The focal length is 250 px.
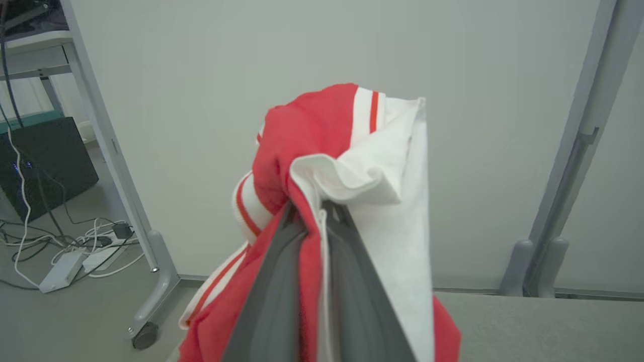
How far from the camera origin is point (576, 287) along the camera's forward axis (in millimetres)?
636

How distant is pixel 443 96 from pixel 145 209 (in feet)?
3.04

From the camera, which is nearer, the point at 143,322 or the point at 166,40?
the point at 166,40

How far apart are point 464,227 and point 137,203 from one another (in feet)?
3.18

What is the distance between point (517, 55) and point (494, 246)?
0.44 metres

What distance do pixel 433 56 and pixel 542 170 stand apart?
1.130ft

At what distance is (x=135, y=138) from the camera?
679 millimetres

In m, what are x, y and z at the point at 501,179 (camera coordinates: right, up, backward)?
(0.399, 0.025, -0.539)

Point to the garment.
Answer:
(341,151)

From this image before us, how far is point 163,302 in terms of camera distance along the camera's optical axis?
0.76m

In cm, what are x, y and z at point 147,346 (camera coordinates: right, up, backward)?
(-48.2, -42.9, -63.7)

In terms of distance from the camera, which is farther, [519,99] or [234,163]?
[234,163]

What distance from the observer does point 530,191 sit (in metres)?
0.54

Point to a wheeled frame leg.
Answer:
(146,336)

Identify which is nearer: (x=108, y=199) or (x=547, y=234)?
(x=547, y=234)

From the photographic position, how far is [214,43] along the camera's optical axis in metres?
0.53

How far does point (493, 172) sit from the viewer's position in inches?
21.09

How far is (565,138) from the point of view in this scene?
48.8 cm

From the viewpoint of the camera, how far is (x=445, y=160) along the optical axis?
544mm
